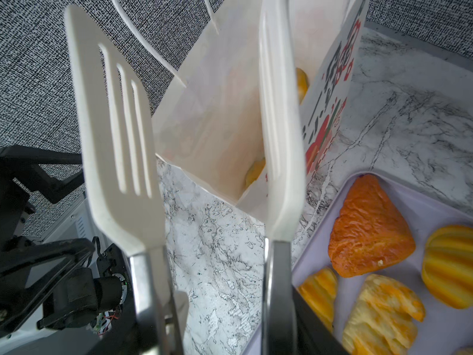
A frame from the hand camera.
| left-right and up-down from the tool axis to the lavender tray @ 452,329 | right 28.7 centimetres and down 18.5 centimetres |
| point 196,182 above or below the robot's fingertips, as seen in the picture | above |
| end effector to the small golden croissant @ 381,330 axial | 6.8 centimetres |
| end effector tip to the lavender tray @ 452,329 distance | 34.9 centimetres |
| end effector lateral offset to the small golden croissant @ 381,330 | right 19.4 centimetres |
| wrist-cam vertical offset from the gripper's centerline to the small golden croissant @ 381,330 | down 17.8 centimetres |
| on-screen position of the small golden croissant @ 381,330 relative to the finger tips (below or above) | below |
